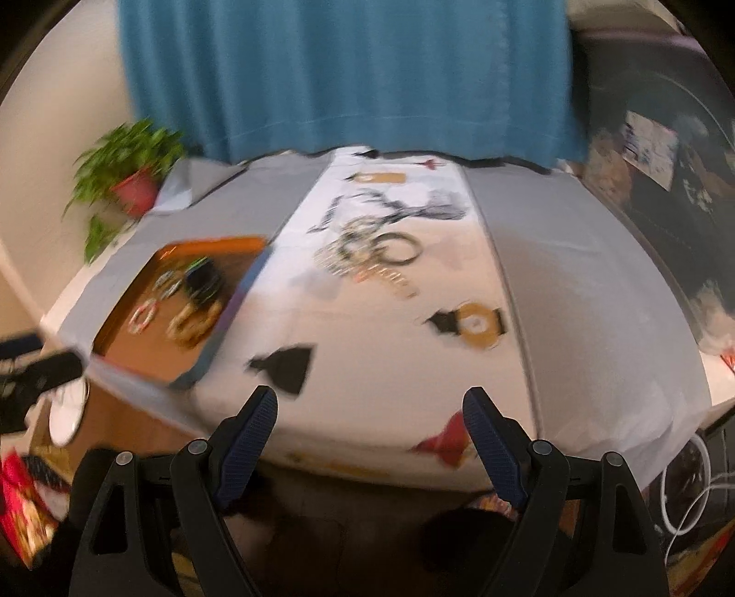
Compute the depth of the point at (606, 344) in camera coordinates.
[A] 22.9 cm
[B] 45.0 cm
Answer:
A
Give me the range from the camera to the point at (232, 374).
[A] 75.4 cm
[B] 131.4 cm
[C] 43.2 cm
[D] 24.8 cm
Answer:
D
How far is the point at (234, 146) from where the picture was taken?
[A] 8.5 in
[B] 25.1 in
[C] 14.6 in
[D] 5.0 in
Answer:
B
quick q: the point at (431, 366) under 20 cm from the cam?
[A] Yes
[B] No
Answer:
B
